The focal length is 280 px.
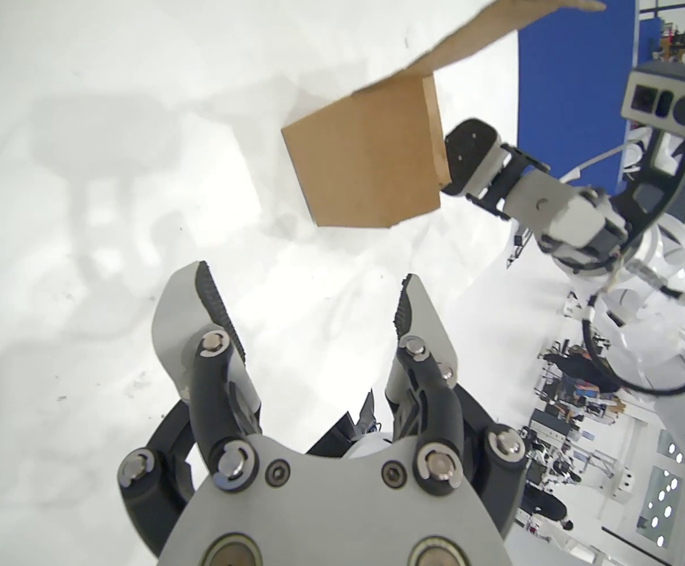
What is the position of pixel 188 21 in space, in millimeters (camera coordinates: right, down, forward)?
(-91, -156, 149)

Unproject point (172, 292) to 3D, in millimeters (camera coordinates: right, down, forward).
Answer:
(-58, 3, 91)

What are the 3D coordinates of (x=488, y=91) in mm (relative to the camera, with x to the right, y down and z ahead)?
(209, -273, 380)

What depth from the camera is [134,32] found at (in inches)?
5.28

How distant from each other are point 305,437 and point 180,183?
11.02 inches

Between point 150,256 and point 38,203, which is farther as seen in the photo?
point 150,256

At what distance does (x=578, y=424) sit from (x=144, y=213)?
23.472 ft

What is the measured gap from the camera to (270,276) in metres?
0.228

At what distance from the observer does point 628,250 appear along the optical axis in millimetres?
209

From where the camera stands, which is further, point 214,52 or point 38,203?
point 214,52

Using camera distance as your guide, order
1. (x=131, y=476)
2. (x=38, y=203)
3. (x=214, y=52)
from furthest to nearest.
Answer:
(x=214, y=52)
(x=38, y=203)
(x=131, y=476)

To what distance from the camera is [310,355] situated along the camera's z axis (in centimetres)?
28.0

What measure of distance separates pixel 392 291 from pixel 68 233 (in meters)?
0.300

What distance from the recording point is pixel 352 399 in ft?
1.129

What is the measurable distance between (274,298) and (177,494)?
0.564ft

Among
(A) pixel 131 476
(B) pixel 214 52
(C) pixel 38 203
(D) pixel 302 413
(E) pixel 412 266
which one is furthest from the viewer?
(E) pixel 412 266

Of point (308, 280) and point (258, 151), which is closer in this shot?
point (258, 151)

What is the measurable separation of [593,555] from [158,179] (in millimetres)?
6617

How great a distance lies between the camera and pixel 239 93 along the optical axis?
7.03 inches

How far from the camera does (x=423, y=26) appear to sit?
0.271 metres

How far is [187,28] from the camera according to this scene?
15.0 cm

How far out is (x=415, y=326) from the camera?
3.99 inches

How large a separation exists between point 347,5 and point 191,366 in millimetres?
290
